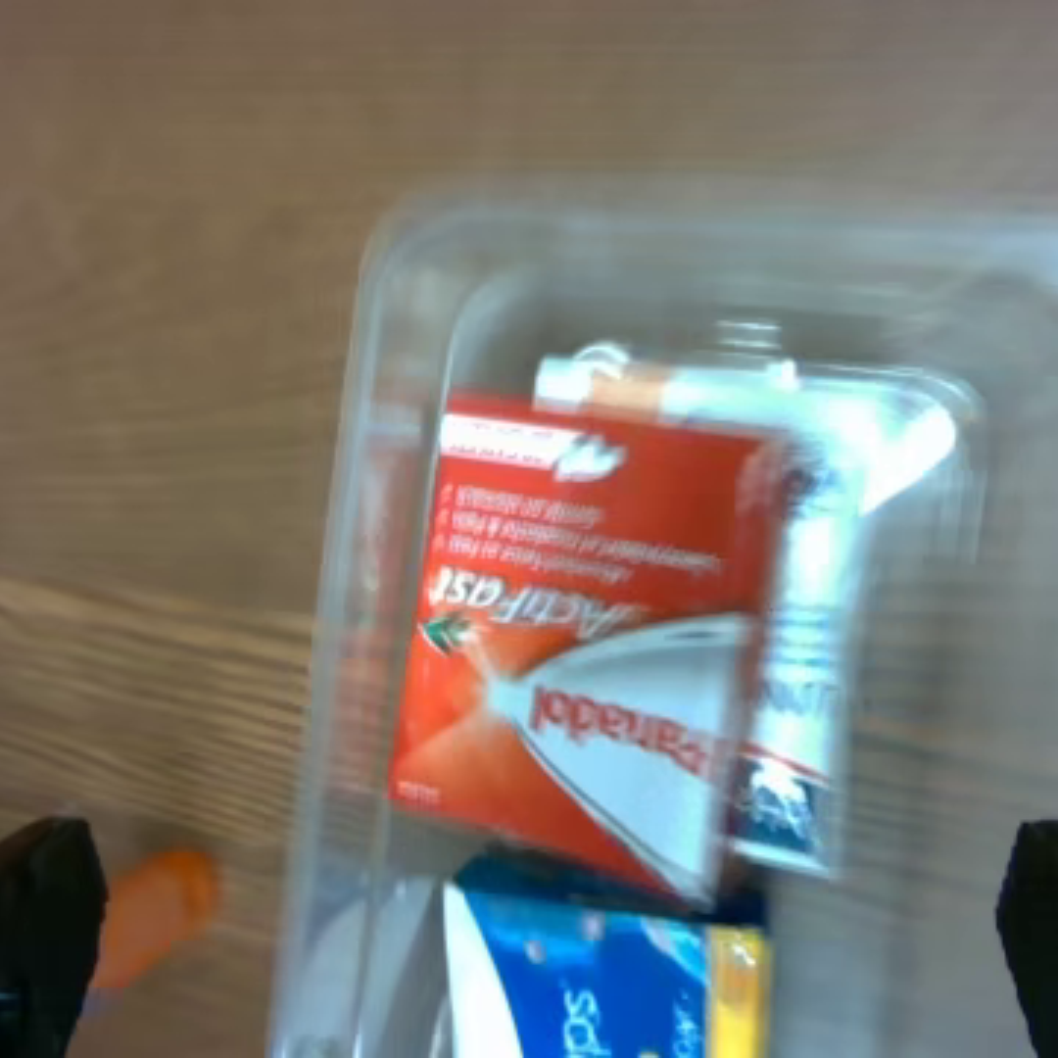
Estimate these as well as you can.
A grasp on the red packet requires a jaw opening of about 6.6cm.
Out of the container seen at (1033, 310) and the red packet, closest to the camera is the red packet.
